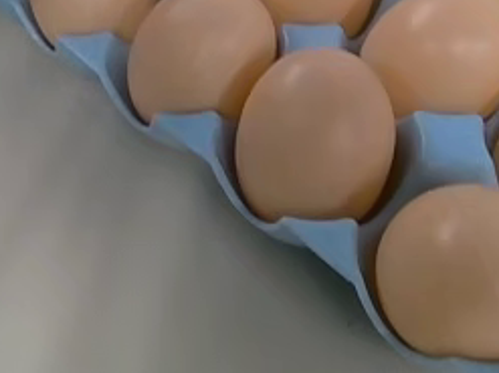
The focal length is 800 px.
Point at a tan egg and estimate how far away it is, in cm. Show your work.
Location: (316, 123)
Edge pixels: (313, 51), (316, 218)
Apparent span = √((316 - 313)² + (218 - 51)²) = 167 px
Physical span ≈ 4.0 cm
Depth = focal length × physical span / apparent span = 800 × 4.0 / 167 = 19.2 cm
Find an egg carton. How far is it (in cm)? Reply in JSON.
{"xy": [443, 148], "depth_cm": 19.2}
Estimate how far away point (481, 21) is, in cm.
20.6
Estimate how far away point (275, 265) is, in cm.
22.8
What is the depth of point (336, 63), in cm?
19.1
